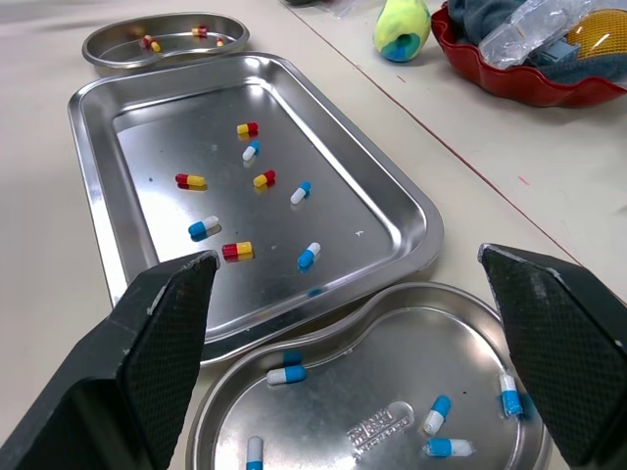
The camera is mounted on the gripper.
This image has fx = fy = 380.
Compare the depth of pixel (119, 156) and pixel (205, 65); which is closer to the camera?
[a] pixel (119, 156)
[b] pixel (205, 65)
a
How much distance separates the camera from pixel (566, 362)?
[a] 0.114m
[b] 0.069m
b
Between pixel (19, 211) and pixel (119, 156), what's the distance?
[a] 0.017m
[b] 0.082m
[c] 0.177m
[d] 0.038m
b
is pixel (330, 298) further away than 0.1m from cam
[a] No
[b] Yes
b
